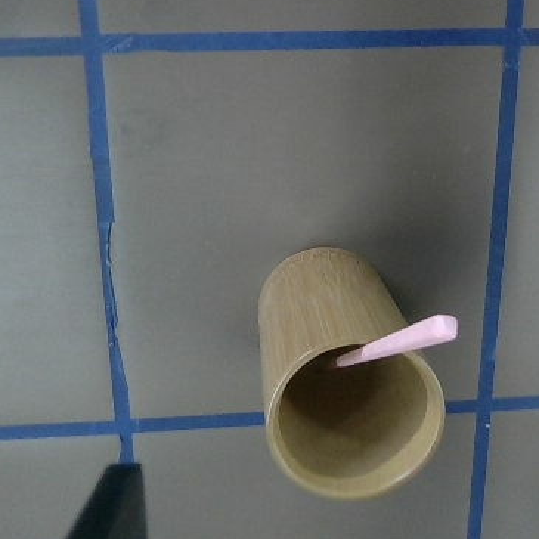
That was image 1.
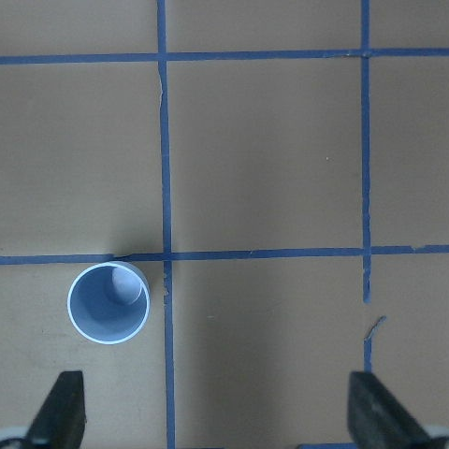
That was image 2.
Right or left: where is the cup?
left
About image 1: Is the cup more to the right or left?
right
